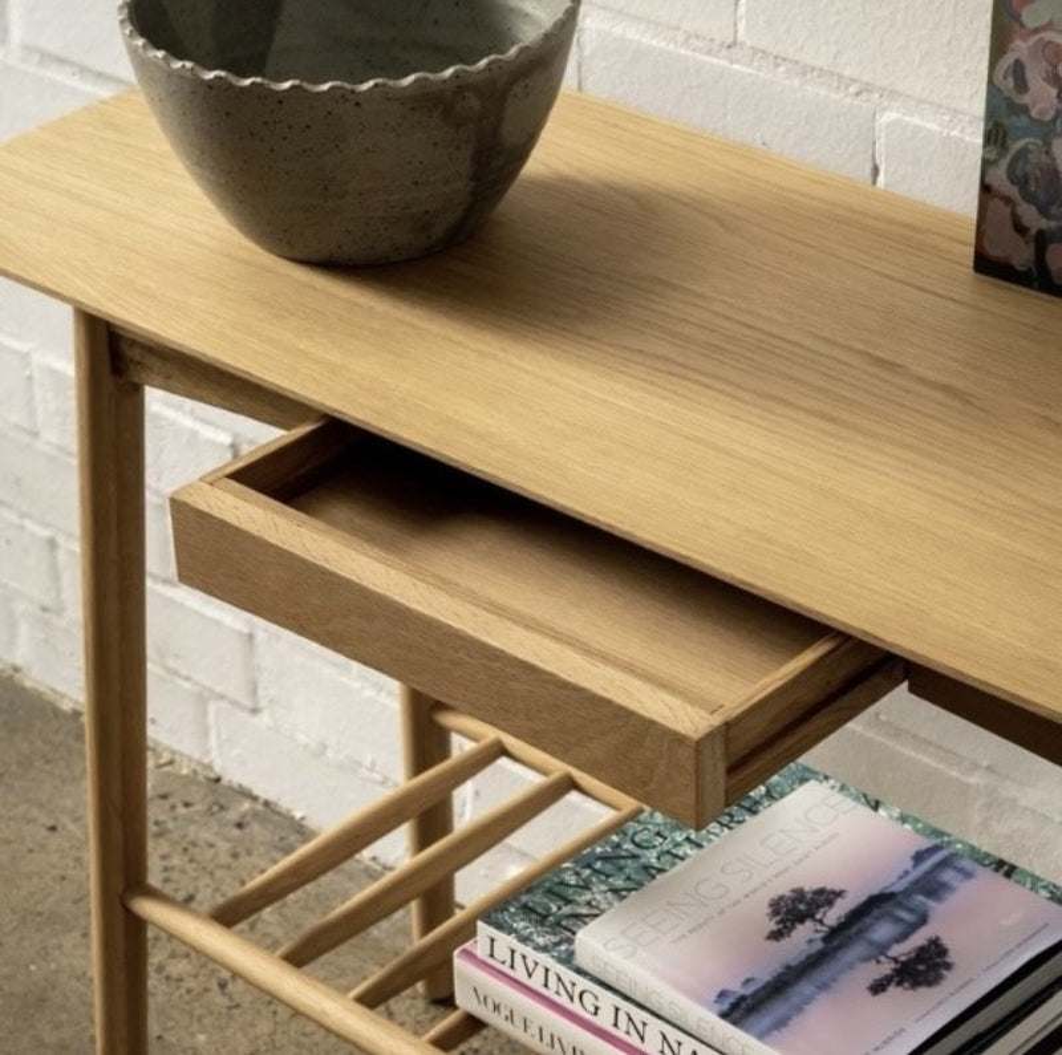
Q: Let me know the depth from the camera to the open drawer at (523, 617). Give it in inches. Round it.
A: I'd estimate 96in.
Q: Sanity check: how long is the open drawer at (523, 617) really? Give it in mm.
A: Somewhere around 470mm.
